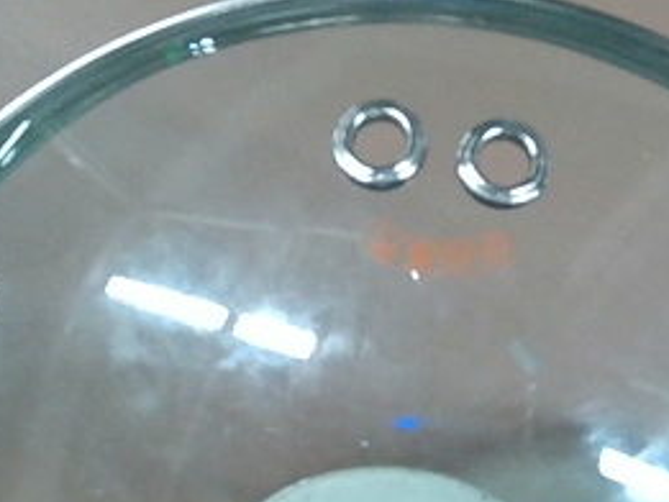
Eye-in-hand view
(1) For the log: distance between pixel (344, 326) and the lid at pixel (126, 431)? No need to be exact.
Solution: 55 mm
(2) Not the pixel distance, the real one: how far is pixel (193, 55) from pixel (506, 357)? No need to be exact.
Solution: 97 mm
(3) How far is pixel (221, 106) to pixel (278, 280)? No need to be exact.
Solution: 41 mm
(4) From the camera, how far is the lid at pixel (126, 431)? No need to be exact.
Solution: 228 mm
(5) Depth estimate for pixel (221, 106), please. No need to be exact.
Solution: 218 mm
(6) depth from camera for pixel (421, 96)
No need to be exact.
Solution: 242 mm
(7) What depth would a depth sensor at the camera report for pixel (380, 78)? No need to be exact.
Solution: 235 mm
